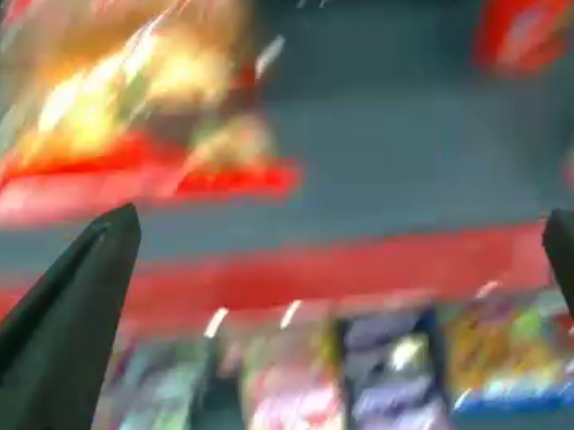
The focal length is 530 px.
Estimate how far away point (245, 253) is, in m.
0.28
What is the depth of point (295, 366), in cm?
64.9
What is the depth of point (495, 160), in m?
0.34
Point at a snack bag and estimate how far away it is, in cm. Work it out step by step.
Pixel: (508, 376)
Endpoints: (448, 356), (561, 352)
Span in the image = √((561 − 448)² + (356 − 352)²) = 113 px
True span ≈ 14.9 cm
Distance from the camera = focal length × true span / span in the image = 530 × 14.9 / 113 = 69.9 cm
